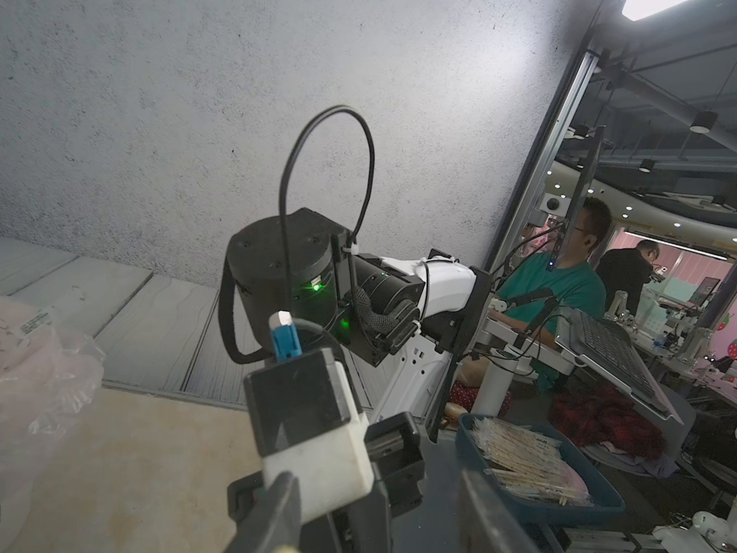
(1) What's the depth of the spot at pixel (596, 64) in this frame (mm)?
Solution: 659
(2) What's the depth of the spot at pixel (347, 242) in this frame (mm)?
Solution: 215
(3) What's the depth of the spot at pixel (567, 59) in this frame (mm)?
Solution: 653
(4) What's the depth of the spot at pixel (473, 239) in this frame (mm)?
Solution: 746
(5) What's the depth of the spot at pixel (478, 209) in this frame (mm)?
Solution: 726
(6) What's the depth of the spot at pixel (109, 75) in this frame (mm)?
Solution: 568
